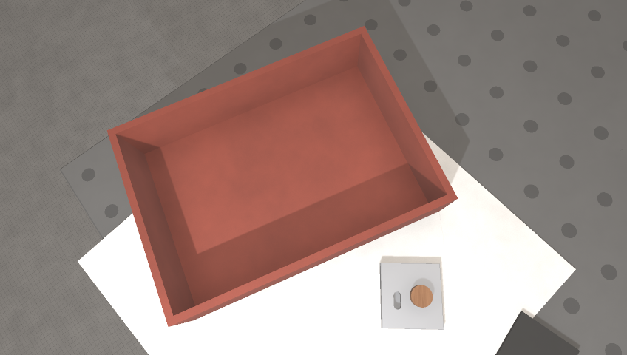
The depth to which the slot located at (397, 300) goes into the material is 0.8 centimetres.
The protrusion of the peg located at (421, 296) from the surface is 0.8 centimetres.
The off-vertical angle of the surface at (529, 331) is 90°.
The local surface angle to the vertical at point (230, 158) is 90°.
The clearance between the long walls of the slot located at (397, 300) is 0.8 centimetres.
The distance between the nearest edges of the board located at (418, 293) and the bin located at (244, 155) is 2.5 centimetres.
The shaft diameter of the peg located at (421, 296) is 2.2 centimetres.
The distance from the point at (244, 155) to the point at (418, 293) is 24.5 centimetres.
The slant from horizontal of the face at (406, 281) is 0°.
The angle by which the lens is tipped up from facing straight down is 15°.
